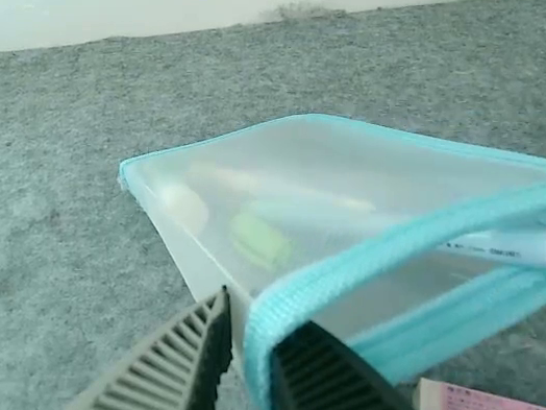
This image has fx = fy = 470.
Distance of the surface at (106, 111) from the lens? About 13.9 inches from the camera.
Quick one: depth of the surface at (155, 72)? It's about 15.1 inches away.
Okay, the surface at (74, 338) versus the surface at (208, 102): which one's closer to the camera? The surface at (74, 338) is closest.
Between the surface at (177, 276) and the surface at (87, 177), how much farther out is the latter? Roughly 2.2 inches.
